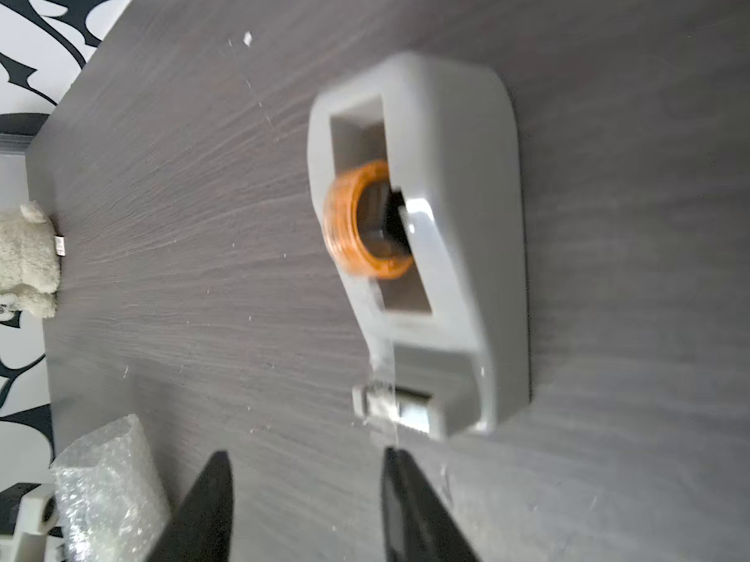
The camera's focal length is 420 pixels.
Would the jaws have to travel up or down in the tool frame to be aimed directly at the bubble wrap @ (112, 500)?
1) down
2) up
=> 1)
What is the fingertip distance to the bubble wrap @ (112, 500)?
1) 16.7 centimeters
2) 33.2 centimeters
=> 2)
